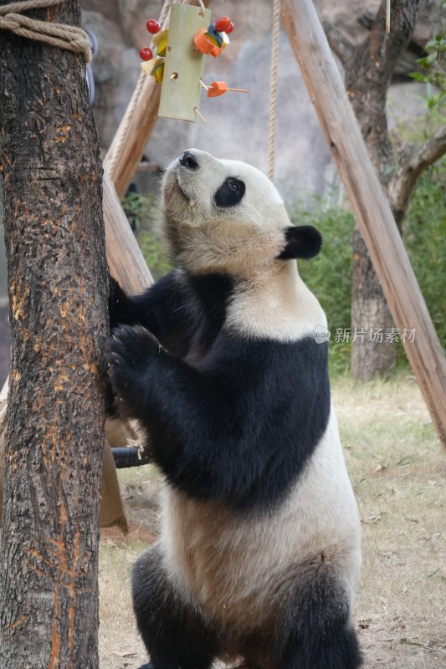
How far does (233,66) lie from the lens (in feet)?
79.2

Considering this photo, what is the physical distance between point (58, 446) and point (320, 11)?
63.5 ft

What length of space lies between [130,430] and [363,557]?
1378 millimetres

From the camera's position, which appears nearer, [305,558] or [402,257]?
[305,558]

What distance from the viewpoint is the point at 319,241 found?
537cm

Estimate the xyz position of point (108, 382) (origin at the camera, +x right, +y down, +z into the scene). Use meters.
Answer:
(-0.31, 0.13, 4.37)

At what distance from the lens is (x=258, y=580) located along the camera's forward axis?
5.30m

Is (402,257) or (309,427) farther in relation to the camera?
(402,257)

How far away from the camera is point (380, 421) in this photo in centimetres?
1339

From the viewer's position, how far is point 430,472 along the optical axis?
431 inches

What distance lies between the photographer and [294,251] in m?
5.30

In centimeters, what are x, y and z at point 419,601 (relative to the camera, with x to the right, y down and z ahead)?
(87, 118, 721)

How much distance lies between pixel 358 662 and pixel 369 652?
116 cm

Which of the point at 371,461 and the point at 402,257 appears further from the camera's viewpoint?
the point at 371,461

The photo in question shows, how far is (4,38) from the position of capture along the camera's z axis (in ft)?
13.1

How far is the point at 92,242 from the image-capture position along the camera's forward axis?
424cm

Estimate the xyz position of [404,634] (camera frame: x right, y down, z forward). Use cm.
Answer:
(74, 122, 666)

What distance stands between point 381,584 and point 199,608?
2.26m

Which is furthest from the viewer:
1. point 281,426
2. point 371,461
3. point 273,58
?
point 371,461

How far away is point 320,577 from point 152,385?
43.2 inches

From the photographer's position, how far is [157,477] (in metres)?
11.0

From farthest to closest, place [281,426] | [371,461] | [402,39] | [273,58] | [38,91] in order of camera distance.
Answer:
[402,39] → [371,461] → [273,58] → [281,426] → [38,91]

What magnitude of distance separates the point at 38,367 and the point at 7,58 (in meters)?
0.77
